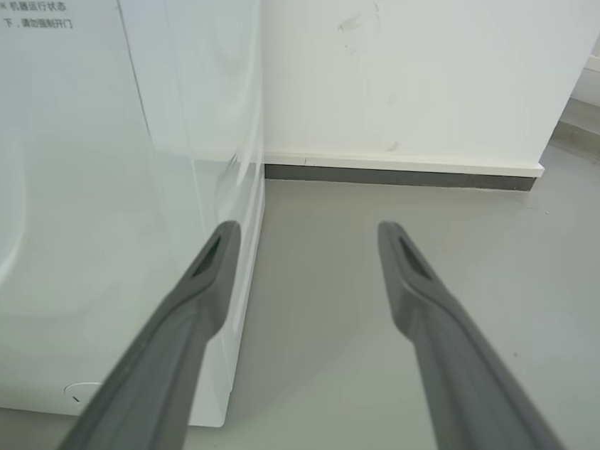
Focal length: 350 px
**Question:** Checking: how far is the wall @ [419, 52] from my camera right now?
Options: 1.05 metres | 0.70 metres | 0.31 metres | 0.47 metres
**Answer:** 0.70 metres

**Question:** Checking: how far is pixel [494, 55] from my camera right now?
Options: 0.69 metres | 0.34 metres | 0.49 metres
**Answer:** 0.69 metres

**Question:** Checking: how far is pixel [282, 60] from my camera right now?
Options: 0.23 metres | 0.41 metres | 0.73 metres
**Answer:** 0.73 metres

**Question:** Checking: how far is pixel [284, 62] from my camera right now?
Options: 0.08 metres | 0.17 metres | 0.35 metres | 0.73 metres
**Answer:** 0.73 metres

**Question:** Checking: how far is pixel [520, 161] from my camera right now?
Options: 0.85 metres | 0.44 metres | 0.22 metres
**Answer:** 0.85 metres

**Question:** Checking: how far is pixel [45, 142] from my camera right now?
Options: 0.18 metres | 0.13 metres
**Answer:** 0.18 metres

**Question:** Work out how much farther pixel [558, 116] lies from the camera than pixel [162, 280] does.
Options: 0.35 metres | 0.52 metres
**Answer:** 0.52 metres

